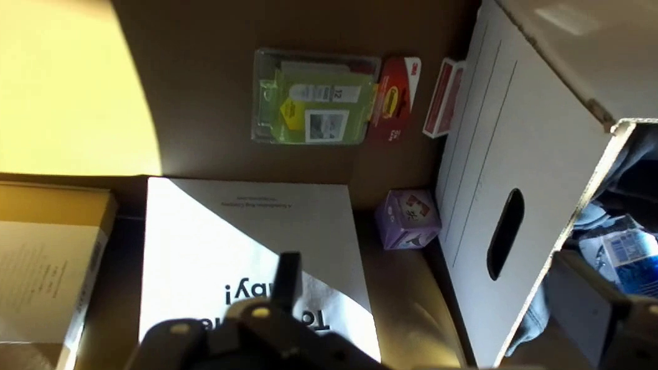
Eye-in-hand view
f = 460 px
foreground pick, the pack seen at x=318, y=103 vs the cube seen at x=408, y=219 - The pack.
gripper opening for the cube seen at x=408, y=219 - 3 inches.
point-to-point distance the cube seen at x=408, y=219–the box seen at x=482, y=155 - 6 inches.
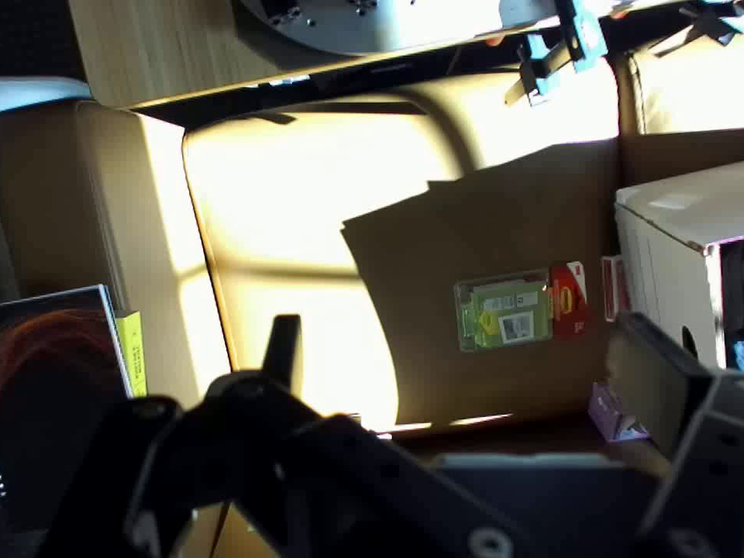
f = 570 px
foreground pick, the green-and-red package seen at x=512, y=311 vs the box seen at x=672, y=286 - The box.
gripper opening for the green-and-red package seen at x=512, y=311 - 4 inches.
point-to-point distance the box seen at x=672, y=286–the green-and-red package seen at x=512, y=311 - 8 inches.
